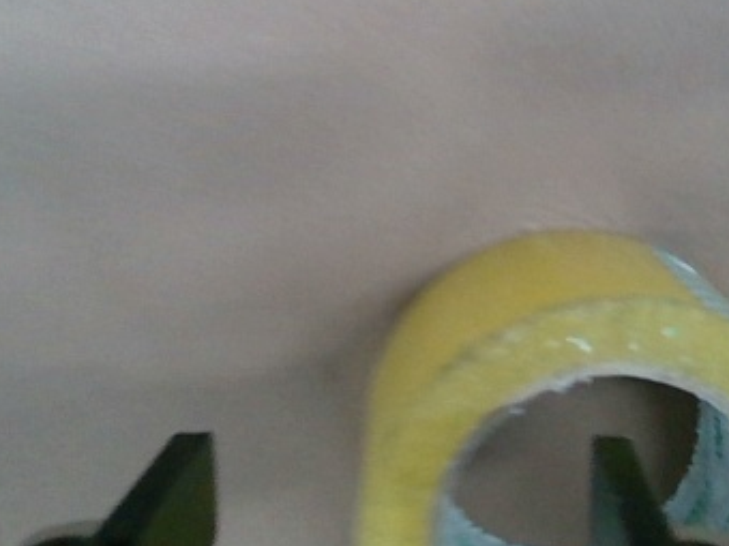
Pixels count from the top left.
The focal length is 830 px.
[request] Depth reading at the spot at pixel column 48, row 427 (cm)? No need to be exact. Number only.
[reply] 23
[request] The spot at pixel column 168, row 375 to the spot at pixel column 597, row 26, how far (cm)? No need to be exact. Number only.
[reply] 14
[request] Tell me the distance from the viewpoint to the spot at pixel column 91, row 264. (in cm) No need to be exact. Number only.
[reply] 21
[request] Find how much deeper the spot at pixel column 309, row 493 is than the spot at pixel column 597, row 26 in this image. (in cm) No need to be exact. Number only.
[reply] 4
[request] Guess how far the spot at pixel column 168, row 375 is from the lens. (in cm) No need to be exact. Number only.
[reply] 22
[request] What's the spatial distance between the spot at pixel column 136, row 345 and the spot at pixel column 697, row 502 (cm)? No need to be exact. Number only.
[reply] 14
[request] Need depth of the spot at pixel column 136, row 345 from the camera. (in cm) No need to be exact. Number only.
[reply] 22
